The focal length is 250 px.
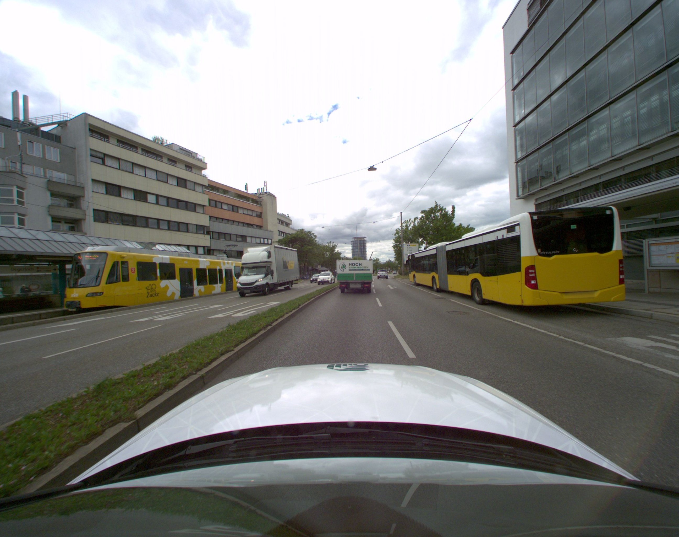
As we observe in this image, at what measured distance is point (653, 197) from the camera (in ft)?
27.4

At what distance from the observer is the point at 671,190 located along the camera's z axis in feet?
24.5

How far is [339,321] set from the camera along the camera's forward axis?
742 centimetres

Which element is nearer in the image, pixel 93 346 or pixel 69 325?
pixel 93 346

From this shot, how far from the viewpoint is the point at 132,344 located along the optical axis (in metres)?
5.89

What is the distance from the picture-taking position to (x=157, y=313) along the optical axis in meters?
11.5

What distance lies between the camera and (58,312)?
13366 millimetres

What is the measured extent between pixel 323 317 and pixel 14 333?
419 inches

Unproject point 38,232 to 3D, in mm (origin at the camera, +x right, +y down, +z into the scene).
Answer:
(-20009, -2189, 16612)

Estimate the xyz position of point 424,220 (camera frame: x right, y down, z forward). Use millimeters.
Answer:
(7810, -4458, 24790)

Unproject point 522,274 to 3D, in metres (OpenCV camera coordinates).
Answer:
(5.17, 0.21, 7.39)

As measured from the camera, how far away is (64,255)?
14287 millimetres

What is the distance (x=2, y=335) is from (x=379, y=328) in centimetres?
1217

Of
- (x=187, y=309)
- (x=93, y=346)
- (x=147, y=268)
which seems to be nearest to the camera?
(x=93, y=346)

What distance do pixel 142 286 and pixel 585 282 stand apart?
20.8 m

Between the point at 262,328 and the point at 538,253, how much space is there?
7607mm

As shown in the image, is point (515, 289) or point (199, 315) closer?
point (515, 289)

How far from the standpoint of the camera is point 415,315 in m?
8.37

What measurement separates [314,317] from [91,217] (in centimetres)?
4022

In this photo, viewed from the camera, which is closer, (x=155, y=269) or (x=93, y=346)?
(x=93, y=346)

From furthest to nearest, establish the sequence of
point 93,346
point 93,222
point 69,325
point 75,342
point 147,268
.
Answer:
point 93,222 → point 147,268 → point 69,325 → point 75,342 → point 93,346

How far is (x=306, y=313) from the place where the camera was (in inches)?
349

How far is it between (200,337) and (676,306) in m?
12.5
